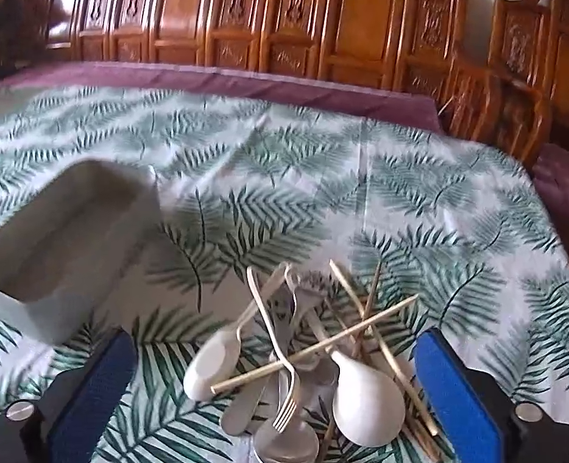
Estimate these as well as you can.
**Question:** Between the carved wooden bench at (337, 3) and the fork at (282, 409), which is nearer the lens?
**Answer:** The fork.

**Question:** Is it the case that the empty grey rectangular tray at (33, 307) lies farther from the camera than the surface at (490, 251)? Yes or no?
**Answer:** No.

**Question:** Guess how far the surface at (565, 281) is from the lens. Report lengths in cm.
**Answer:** 36.6 cm.

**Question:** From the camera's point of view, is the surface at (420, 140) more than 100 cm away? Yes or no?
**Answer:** No.

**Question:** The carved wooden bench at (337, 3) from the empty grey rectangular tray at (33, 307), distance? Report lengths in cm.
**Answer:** 127.1 cm.

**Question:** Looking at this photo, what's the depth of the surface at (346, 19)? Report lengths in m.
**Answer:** 1.128 m.

